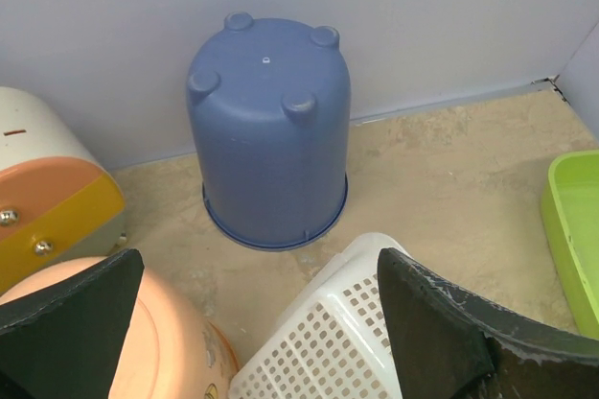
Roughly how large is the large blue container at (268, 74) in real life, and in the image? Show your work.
Real size ≈ 32.5 cm
Opposite edges: (262, 248), (271, 18)
Apparent size = √((271 − 262)² + (248 − 18)²) = 230 px
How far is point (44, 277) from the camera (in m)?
0.365
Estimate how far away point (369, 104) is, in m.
0.773
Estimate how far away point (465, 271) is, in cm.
61.6
